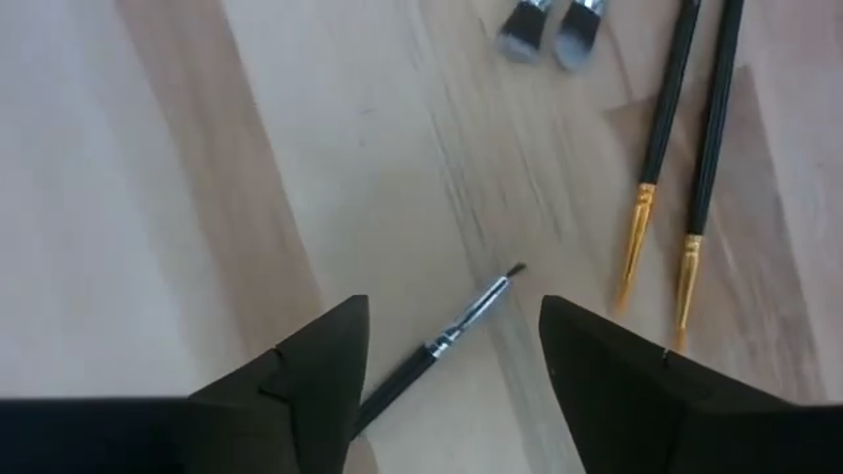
Q1. Is the thin dark paintbrush handle near column 721, row 71 on the left or right of the gripper as seen in the photo?
A1. Right.

Q2. Question for the scene: gripper goes 2 cm ahead in its facing direction — is the fine brush near column 431, row 350 still beyond it? Reply YES or NO.
A2. NO.

Q3. What is the two-direction offset between the gripper axis and the fine brush near column 431, row 350 in centimetres?
A3. Left 0.8 cm and down 1.6 cm.

Q4. How far ahead of the fingertips, in the direction they point, is the thin dark paintbrush handle near column 721, row 71 in centimetres?
A4. About 2.5 cm.

